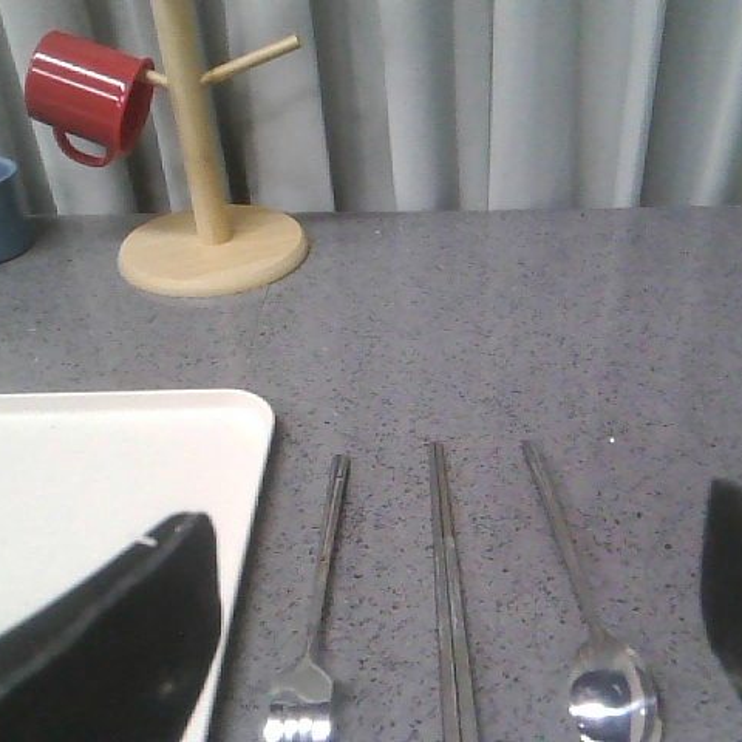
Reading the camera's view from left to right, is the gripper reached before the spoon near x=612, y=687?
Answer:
Yes
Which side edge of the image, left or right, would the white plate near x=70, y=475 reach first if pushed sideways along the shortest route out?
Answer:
Left
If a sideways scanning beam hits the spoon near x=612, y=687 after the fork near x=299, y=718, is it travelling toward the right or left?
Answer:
Right
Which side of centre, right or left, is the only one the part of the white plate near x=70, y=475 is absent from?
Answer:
Right
